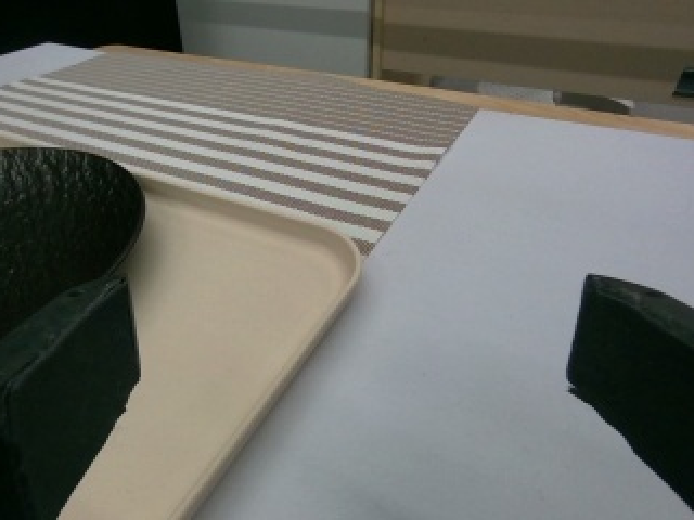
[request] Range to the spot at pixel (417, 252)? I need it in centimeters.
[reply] 24.4 centimeters.
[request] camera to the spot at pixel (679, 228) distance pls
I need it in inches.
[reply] 10.4 inches.
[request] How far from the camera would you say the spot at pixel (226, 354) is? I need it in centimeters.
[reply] 18.4 centimeters.
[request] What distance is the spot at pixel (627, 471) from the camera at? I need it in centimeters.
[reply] 15.5 centimeters.
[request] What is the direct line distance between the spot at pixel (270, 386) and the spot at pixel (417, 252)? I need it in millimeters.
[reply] 114 millimeters.
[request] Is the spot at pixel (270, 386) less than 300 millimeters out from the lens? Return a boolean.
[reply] True
